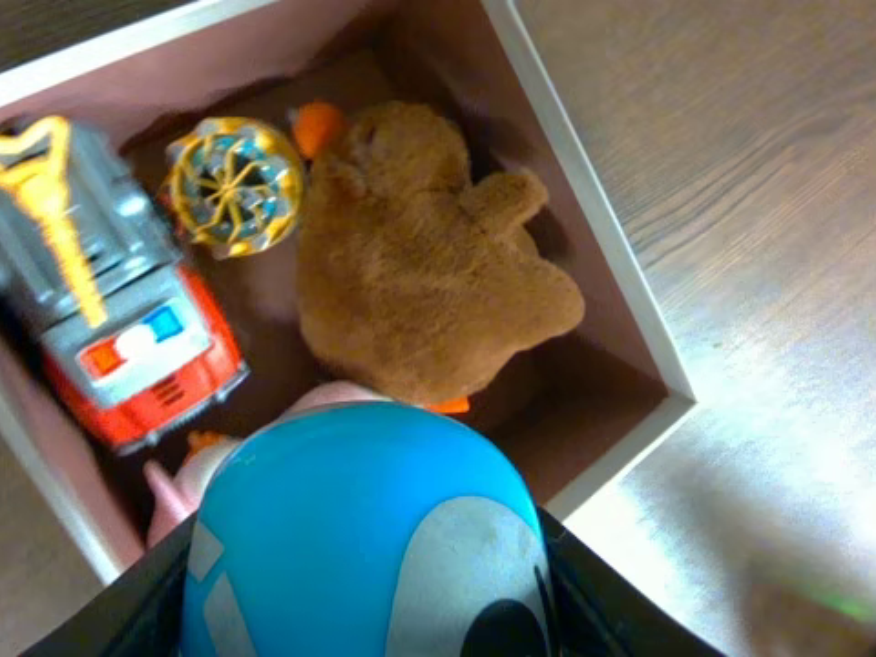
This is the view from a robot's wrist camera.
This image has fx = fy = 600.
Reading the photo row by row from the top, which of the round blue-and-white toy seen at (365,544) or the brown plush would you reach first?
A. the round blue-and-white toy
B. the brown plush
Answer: B
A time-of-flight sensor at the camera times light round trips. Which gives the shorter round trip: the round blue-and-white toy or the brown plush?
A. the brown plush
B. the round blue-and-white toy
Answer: B
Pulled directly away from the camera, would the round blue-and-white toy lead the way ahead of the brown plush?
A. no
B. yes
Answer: A
